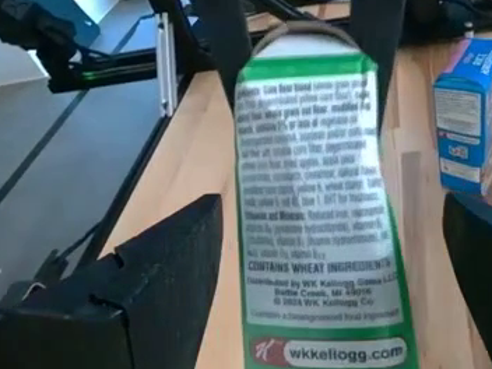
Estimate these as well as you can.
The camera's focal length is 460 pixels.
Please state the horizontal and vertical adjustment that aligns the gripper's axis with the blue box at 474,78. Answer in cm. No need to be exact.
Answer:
right: 13 centimeters, then down: 3 centimeters
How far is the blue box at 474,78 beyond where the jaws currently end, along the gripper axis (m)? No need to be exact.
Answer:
0.25 meters
